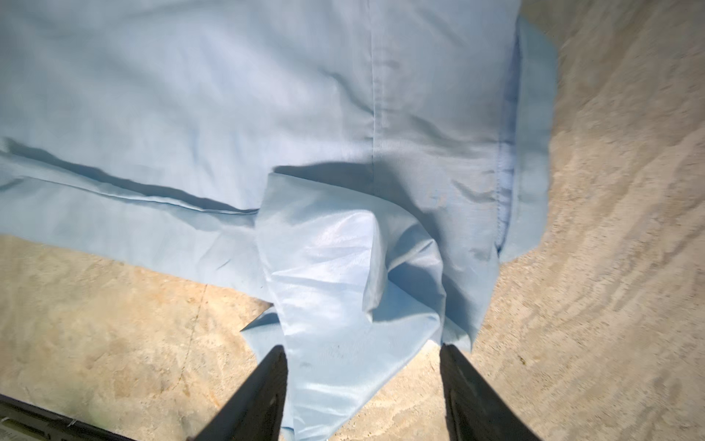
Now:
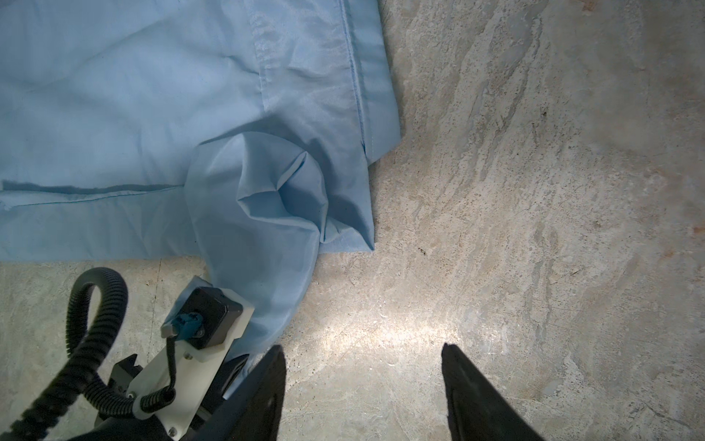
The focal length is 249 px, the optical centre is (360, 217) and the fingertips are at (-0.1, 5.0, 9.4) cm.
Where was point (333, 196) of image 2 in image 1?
[449, 288]
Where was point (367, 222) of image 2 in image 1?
[477, 323]
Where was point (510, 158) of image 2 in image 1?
[657, 297]
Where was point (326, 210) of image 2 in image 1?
[443, 306]
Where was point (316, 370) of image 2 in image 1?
[373, 434]
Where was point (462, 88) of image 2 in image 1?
[627, 203]
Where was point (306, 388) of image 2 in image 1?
out of view
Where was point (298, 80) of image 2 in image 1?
[425, 139]
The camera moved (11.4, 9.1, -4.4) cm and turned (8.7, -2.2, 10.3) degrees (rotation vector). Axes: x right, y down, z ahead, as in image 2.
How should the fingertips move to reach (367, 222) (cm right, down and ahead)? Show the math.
Match in image 1: (477, 323)
Lens distortion: small
With the camera's turn undone = (477, 323) rotated by (-8.7, 2.2, -10.3) degrees = (521, 347)
Disparity in x = 521 - 367 = 154 px
Pixels from centre = 521 - 360 = 161 px
Depth = (focal length * move right - pixels from centre * move ahead) / disparity = (249 * 11.4 - 161 * (-4.4)) / 154 = (2838.6 - (-708.4)) / 154 = 3547 / 154 = 23.0 cm
Right of the camera = (x - centre x) * depth / focal length = (367 - 360) * 23.0 / 249 = 0.6 cm
Down from the camera = (y - centre y) * depth / focal length = (222 - 217) * 23.0 / 249 = 0.5 cm
From the fingertips = (right, down, depth) - fingertips = (0.6, 0.5, 23.0) - (-0.1, 5.0, 9.4) = (0.7, -4.5, 13.6) cm
Between the fingers? no
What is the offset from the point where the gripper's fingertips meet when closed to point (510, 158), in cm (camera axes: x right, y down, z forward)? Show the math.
Match in image 1: (657, 297)
Lens distortion: small
With the camera's turn undone = (657, 297) rotated by (-8.7, 2.2, -10.3) degrees = (711, 284)
Disparity in x = 711 - 510 = 201 px
Pixels from centre = 711 - 360 = 351 px
Depth = (focal length * move right - pixels from centre * move ahead) / disparity = (249 * 11.4 - 351 * (-4.4)) / 201 = (2838.6 - (-1544.4)) / 201 = 4383 / 201 = 21.8 cm
Right of the camera ~ 13.1 cm
Down from the camera ~ -4.9 cm
From the fingertips = (right, down, depth) - fingertips = (13.1, -4.9, 21.8) - (-0.1, 5.0, 9.4) = (13.2, -9.9, 12.4) cm
Between the fingers? no
